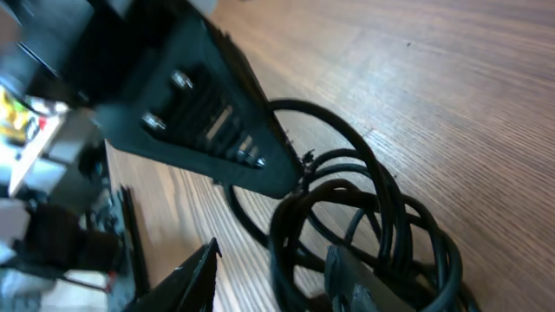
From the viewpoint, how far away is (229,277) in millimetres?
324

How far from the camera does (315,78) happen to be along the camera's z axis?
0.35 meters

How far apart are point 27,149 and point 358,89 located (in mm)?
2356

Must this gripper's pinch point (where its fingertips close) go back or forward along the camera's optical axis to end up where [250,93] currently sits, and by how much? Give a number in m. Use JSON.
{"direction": "forward", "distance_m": 0.017}

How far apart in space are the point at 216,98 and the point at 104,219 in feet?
1.66

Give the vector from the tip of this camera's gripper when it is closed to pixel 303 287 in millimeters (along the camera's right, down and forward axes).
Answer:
(28, 89, 169)

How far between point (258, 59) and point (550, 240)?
39.4 cm

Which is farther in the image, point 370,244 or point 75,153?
point 75,153

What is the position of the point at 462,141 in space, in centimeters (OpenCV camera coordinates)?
(15.3, -1.1, 22.7)

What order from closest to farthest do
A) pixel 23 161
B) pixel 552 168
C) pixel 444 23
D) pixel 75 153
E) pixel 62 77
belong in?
pixel 62 77
pixel 552 168
pixel 444 23
pixel 23 161
pixel 75 153

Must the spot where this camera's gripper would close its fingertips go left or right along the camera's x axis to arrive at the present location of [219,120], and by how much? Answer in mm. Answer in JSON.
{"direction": "left", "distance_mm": 22}

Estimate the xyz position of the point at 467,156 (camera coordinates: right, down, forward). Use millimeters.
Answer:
(153, 1, 221)

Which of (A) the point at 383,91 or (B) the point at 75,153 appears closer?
(A) the point at 383,91

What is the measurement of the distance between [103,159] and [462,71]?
234.9 cm

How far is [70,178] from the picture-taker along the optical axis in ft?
7.20

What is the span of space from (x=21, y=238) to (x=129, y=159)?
0.30 meters

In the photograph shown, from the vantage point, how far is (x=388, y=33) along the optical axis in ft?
1.02

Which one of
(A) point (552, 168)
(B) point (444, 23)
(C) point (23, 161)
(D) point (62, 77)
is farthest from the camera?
(C) point (23, 161)

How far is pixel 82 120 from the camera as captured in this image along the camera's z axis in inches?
78.47

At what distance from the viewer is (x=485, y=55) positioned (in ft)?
0.79

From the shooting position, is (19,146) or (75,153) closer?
(19,146)

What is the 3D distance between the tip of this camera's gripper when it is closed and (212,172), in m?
0.04

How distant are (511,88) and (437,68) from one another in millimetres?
61

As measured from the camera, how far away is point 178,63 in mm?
110

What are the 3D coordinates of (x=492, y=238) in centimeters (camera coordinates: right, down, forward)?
(15.2, 5.8, 19.4)

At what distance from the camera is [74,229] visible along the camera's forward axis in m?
0.39

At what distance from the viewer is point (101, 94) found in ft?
0.37
